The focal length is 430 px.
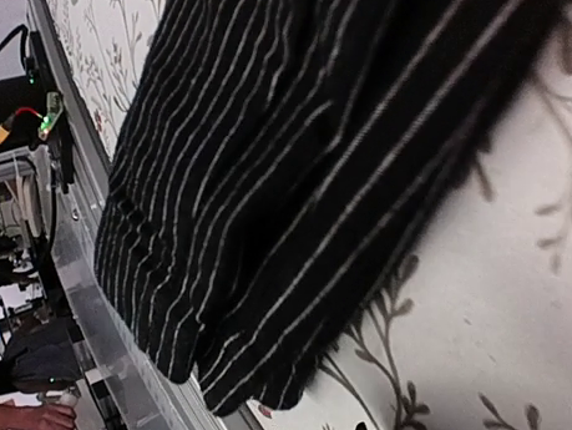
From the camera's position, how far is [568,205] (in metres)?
0.051

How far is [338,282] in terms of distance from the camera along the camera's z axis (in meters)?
0.072

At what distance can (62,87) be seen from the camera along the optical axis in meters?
0.292

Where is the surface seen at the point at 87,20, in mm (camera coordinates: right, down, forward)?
(-116, -112, 211)

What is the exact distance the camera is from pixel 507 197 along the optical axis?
0.058 meters

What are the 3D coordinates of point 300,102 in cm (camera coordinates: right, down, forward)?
(0.2, -1.7, 6.1)

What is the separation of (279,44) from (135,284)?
73 mm

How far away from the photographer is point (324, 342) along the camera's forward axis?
0.088m

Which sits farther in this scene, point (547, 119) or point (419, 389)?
point (419, 389)

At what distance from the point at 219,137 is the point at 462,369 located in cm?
6.3

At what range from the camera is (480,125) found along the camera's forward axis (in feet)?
0.194

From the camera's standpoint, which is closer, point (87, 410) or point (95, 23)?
point (95, 23)

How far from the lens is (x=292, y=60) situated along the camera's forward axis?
0.206ft

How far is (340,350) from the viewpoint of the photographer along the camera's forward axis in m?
0.101

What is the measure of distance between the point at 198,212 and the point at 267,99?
2.7 cm

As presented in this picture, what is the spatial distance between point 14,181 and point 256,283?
789mm

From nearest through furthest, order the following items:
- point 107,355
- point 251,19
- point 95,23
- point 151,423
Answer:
point 251,19, point 95,23, point 151,423, point 107,355

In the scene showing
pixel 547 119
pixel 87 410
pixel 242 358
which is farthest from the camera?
pixel 87 410

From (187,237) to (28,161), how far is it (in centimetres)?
67.3

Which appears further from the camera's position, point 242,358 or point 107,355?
point 107,355

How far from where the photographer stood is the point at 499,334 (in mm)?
65

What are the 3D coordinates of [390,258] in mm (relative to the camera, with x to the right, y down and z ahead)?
(18, 7, 71)

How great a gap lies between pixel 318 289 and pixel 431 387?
0.034 metres
